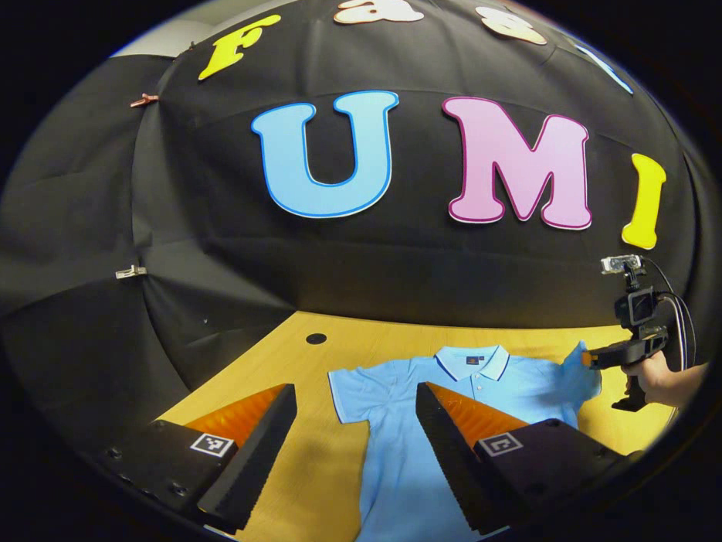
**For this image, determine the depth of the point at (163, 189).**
524 millimetres from the camera.

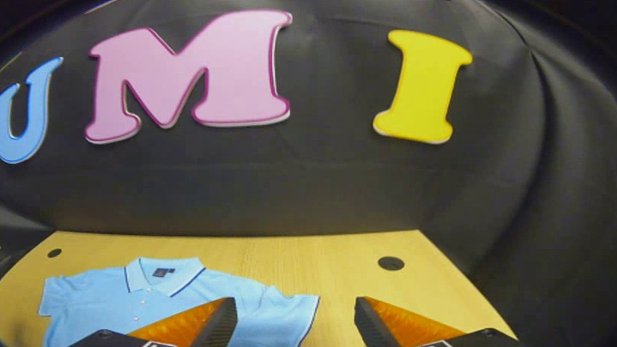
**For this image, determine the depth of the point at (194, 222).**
511 millimetres from the camera.

